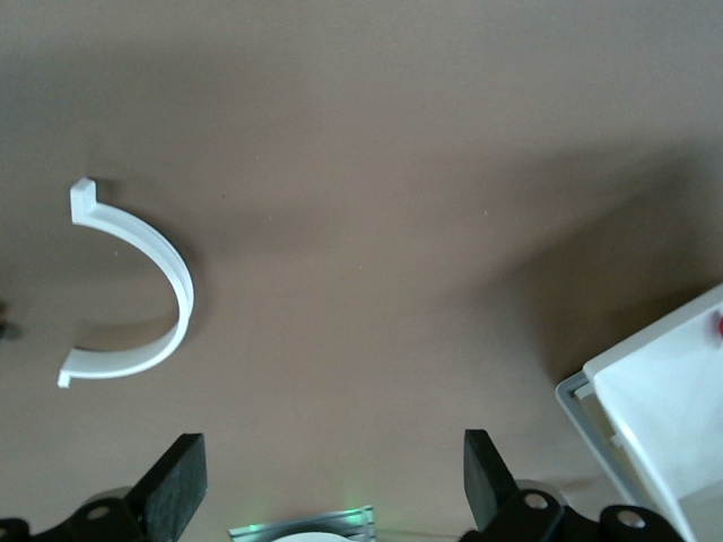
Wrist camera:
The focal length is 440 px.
viewer distance to the white curved bracket (inches): 14.0
the surface at (87, 320)/the surface at (551, 448) closer to camera: surface at (87, 320)
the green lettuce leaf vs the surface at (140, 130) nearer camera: Can't see any green lettuce leaf
